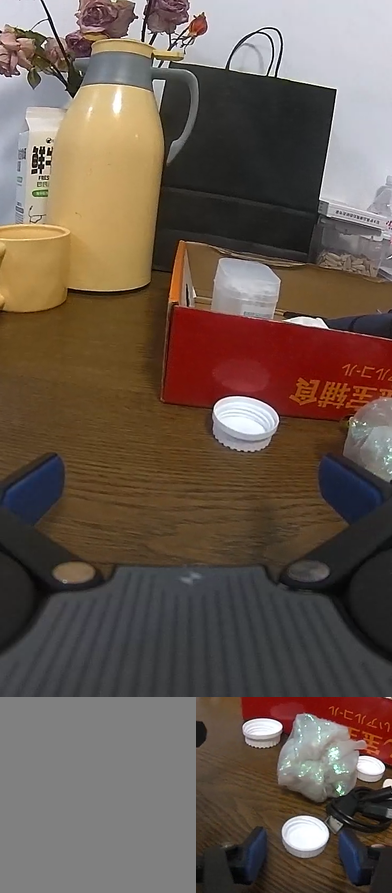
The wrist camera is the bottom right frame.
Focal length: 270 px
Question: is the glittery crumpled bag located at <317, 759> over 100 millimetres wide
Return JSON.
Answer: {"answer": false}

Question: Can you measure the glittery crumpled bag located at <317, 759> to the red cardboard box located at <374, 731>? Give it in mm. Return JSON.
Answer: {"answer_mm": 80}

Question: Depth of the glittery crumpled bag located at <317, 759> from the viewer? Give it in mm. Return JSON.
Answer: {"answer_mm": 180}

